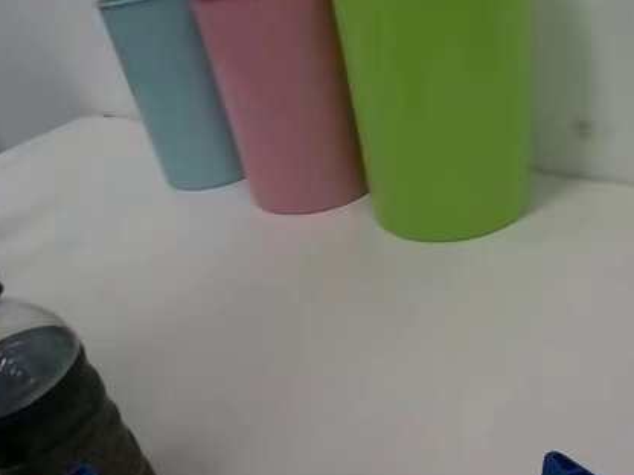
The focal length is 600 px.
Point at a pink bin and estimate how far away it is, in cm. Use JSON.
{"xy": [276, 57], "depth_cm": 53.4}
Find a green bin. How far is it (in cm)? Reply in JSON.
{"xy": [438, 64], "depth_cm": 44.1}
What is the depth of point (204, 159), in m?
0.717
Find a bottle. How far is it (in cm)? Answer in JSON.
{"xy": [25, 392], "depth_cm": 26.9}
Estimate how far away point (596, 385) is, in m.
0.366
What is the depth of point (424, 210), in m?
0.521
